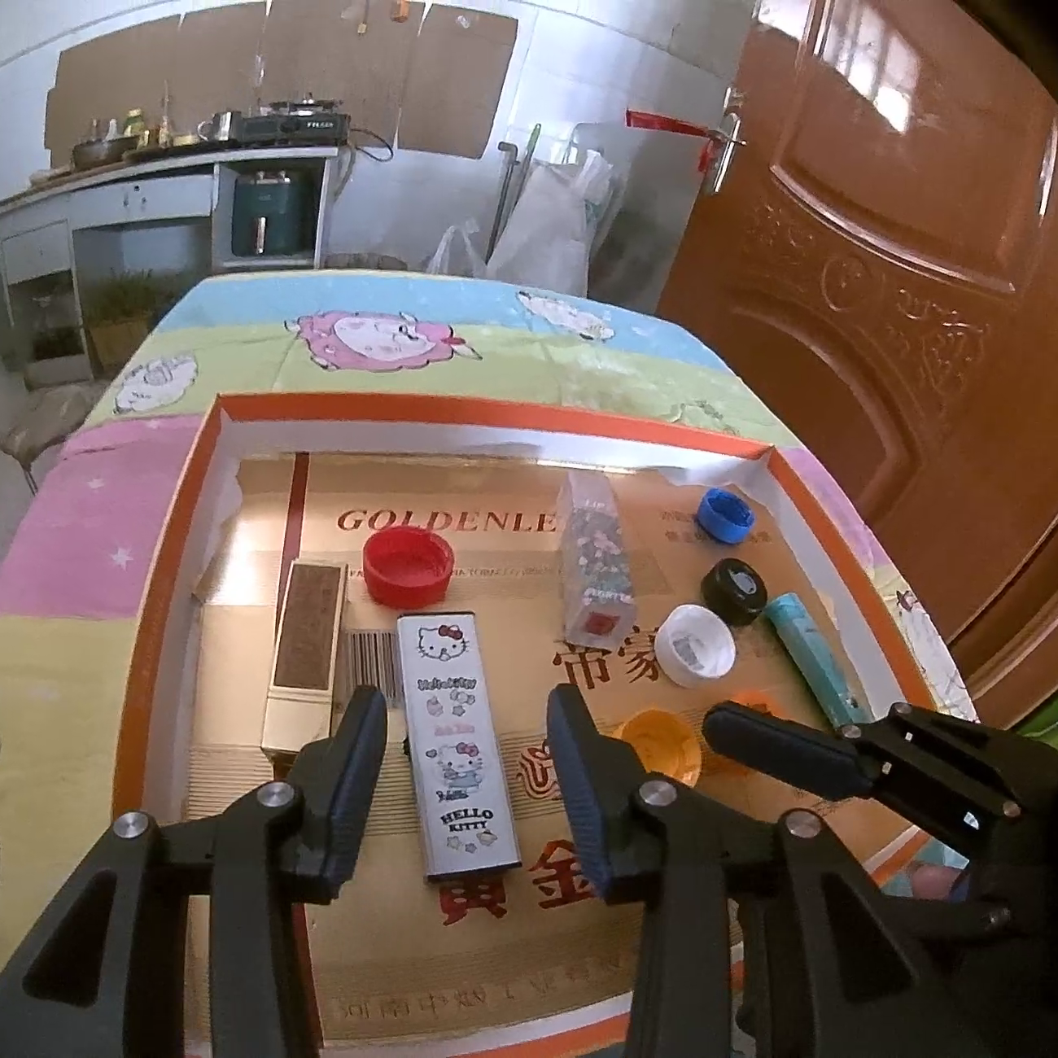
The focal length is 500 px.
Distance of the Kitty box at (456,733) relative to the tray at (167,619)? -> It's about 9.1cm.
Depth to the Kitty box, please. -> Its depth is about 12.9cm.
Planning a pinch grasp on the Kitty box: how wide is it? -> Around 2.4cm across.
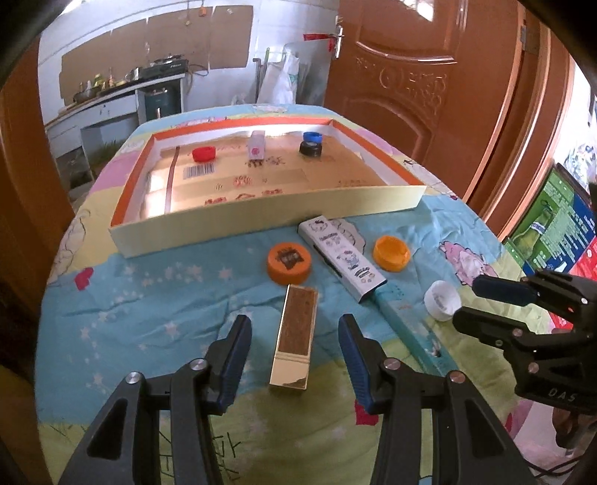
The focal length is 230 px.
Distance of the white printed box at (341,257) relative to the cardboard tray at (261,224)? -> It's about 6.7cm.
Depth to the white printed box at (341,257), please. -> Its depth is about 15.9cm.
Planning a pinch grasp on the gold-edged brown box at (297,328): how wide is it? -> Around 1.8cm across.
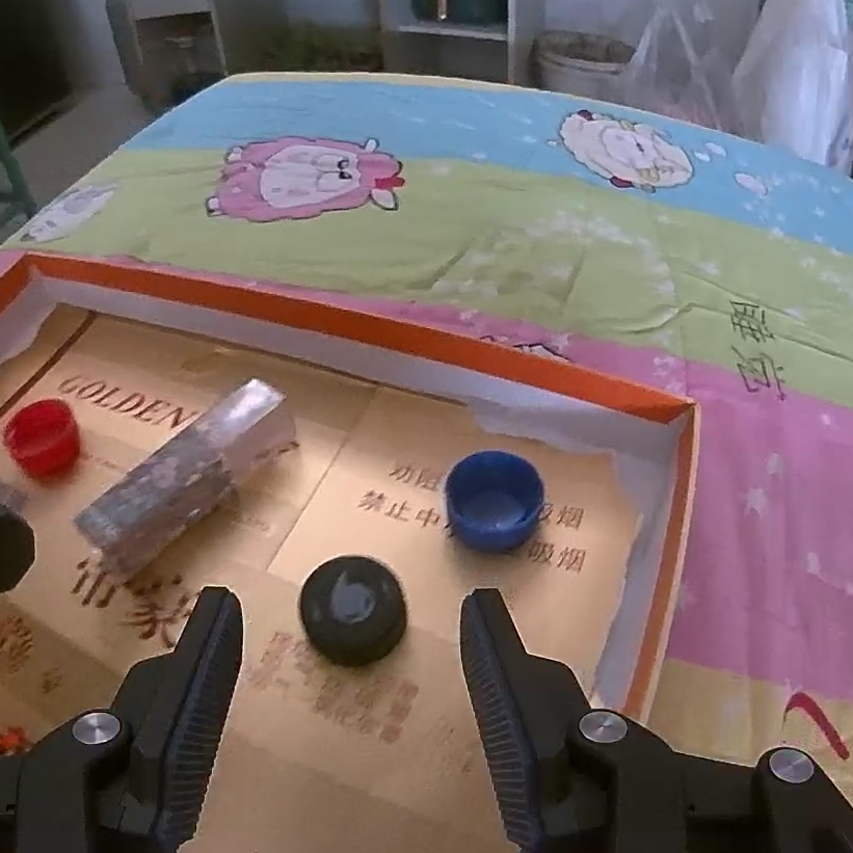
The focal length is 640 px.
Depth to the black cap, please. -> Its depth is about 16.7cm.
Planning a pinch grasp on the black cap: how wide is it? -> Around 2.9cm across.
